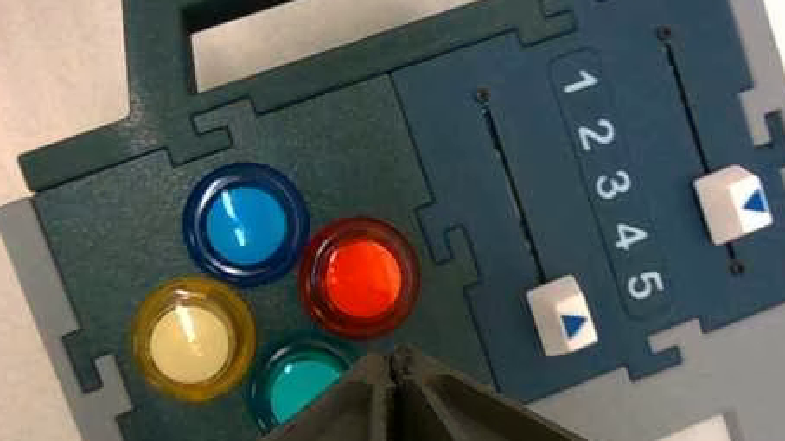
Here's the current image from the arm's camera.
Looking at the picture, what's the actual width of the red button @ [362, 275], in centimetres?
3.2
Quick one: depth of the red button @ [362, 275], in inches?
7.6
